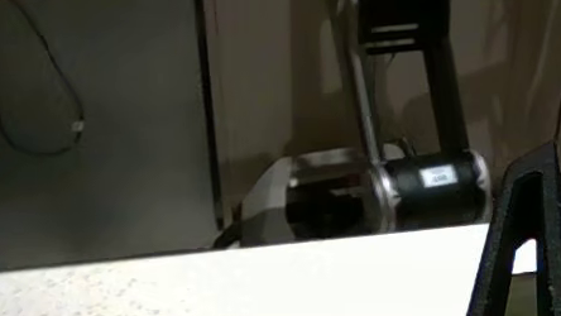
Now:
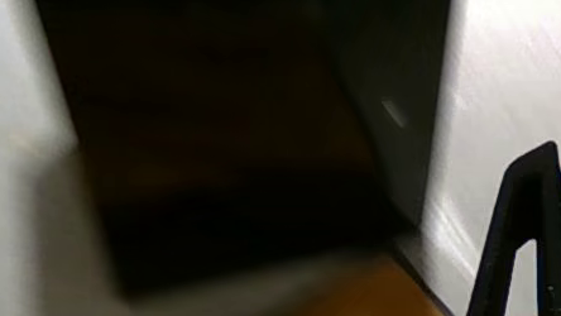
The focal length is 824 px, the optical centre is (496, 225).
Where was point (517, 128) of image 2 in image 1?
out of view
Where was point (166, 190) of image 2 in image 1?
out of view
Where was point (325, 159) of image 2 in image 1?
out of view
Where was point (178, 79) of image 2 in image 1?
out of view
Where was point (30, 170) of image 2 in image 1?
out of view
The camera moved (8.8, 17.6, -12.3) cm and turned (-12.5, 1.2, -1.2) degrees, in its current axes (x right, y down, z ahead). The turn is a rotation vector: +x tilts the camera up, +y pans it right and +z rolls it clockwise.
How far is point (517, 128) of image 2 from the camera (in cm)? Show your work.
Match in image 1: out of view, so can't triangulate
Estimated depth ≈ 43.3 cm
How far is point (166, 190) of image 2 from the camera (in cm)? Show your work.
Match in image 1: out of view, so can't triangulate
Estimated depth ≈ 27.4 cm
